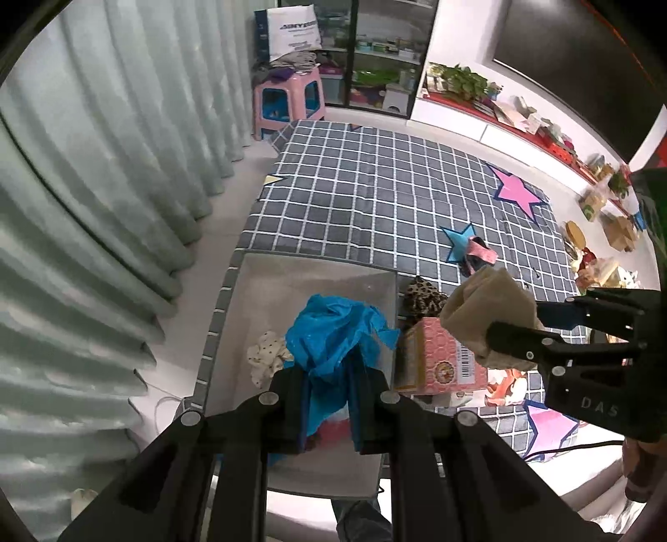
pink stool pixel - (287,99)
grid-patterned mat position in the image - (374,200)
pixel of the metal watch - metal watch not visible
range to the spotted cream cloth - 296mm
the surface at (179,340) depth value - 882mm
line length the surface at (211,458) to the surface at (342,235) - 416mm
